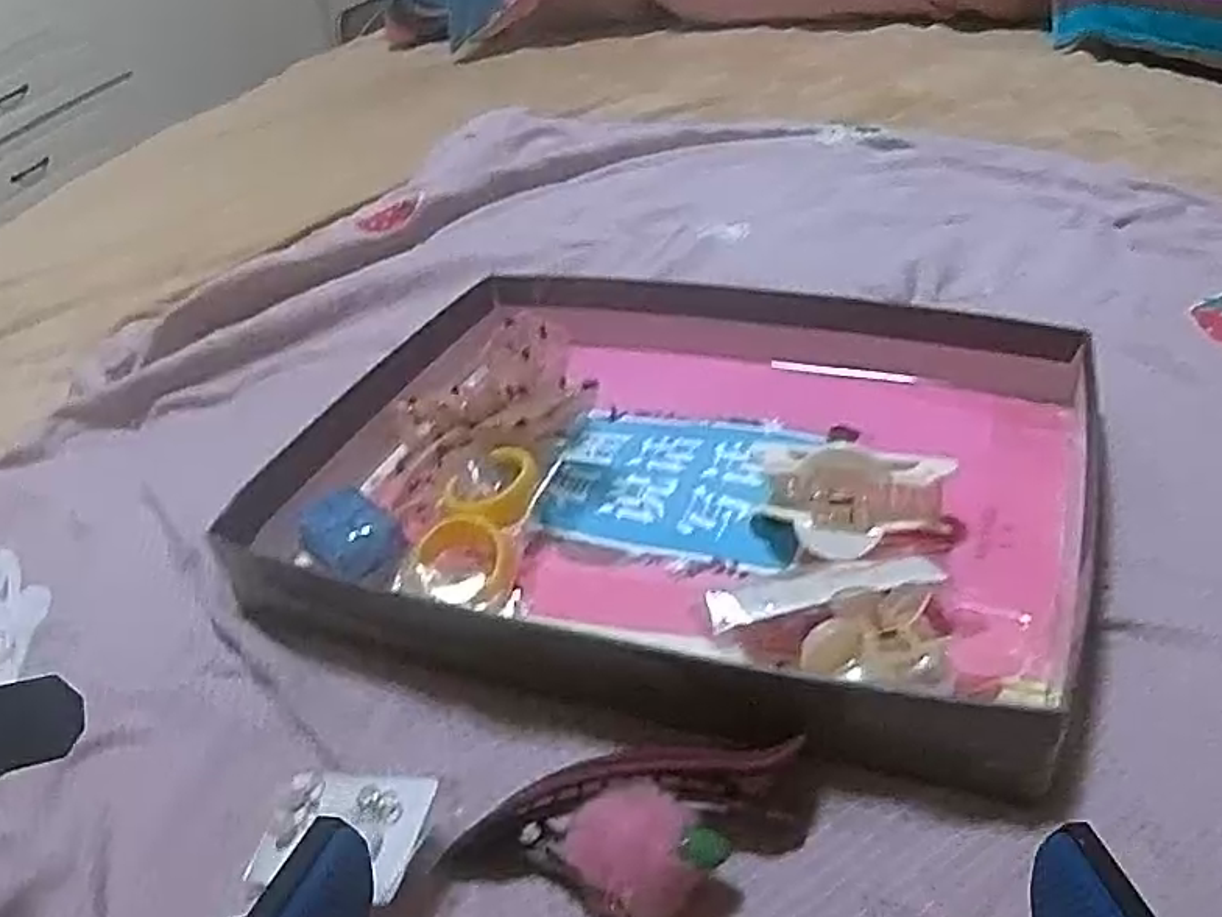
1. Which half of the picture (right or left) would you mask so that the part of the dark shallow box near <1007, 371> stays visible?
Left
2. Which side of the photo is the dark shallow box near <1007, 371> not on, left or right?
Left
